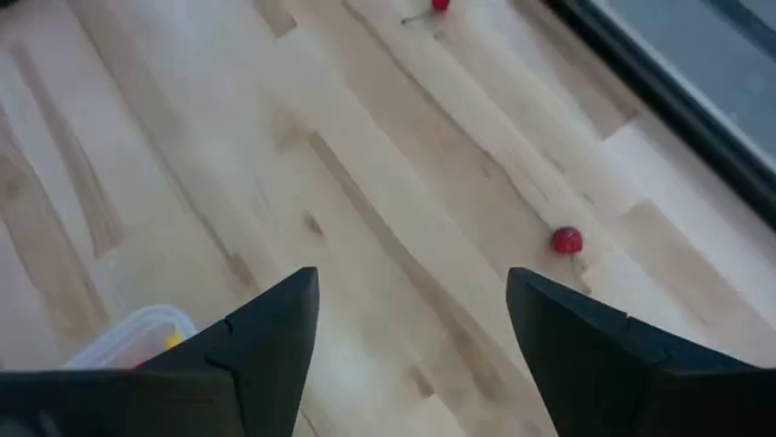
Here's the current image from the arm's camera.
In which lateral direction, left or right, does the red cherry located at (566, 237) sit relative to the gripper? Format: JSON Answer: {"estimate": "right"}
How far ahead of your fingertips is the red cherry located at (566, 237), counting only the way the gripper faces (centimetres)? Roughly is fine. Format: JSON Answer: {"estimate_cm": 17}
